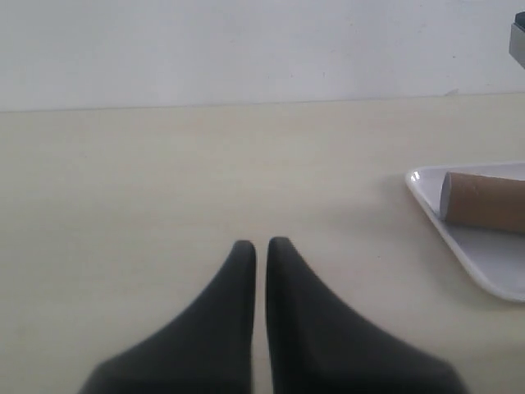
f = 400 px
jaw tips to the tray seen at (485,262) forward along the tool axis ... 21.2 centimetres
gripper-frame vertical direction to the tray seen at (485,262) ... Down
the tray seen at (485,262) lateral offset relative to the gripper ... Right 19.7 centimetres
